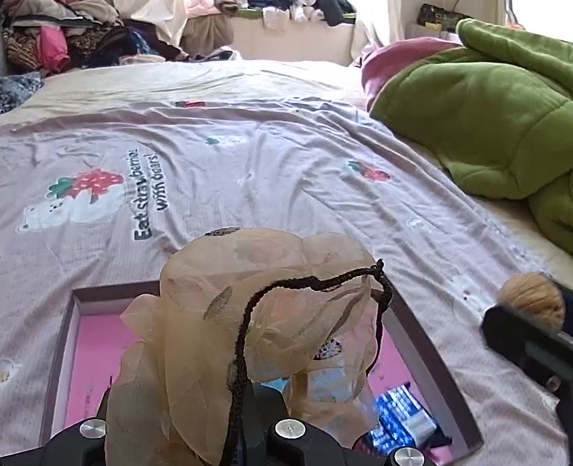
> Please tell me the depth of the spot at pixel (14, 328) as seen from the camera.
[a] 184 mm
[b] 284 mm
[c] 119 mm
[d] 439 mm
b
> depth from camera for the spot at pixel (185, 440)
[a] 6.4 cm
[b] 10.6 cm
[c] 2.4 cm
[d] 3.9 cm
a
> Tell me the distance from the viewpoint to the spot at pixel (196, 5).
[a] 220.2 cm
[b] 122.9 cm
a
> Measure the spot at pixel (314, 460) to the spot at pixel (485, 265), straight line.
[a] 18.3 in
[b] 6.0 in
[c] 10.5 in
a
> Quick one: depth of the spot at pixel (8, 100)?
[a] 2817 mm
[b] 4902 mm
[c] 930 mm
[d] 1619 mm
c
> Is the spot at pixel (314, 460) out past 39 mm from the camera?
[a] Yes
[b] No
a
